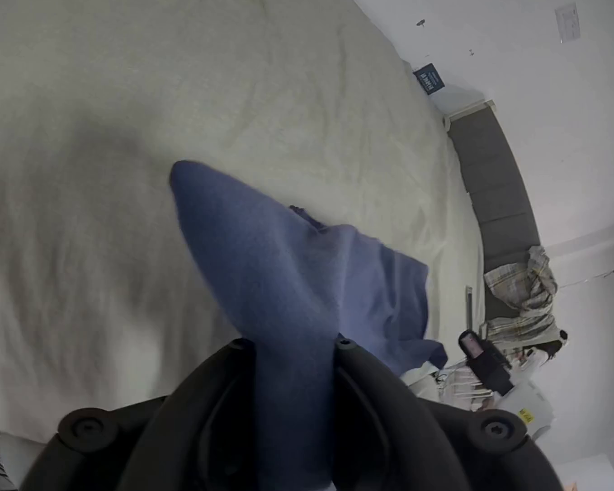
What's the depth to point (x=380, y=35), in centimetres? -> Around 69.1 centimetres.
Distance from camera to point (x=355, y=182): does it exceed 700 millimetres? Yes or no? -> No
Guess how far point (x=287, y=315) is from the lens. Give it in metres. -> The camera is 0.098 metres from point (x=287, y=315).
